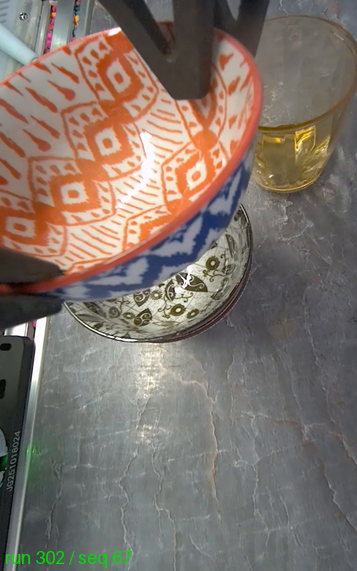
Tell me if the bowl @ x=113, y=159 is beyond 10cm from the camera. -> yes
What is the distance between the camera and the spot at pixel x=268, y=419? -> 22.6cm
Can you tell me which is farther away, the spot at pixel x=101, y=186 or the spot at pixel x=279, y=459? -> the spot at pixel x=279, y=459
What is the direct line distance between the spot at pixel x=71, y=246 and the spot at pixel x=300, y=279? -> 16.3cm
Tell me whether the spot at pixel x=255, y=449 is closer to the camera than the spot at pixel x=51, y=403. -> yes
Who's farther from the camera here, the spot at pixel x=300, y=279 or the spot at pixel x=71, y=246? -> the spot at pixel x=300, y=279
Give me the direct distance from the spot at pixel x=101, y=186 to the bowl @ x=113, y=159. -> 1.4cm
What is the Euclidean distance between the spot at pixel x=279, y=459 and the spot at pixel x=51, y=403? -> 17.7cm
